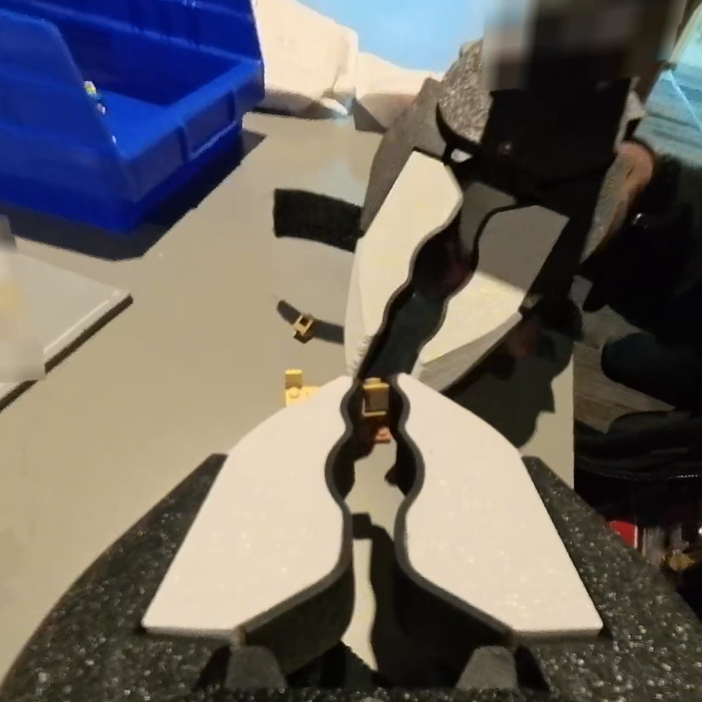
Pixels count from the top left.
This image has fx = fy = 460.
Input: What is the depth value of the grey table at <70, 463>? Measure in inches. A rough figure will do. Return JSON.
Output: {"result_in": 7}
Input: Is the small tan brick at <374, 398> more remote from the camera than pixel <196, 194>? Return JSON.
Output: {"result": false}
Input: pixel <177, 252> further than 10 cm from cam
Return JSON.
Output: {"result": true}
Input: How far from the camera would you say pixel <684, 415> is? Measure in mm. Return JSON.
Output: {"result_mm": 309}
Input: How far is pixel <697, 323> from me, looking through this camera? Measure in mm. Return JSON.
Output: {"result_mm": 269}
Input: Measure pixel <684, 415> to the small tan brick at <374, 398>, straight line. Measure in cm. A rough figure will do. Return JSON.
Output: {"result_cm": 29}
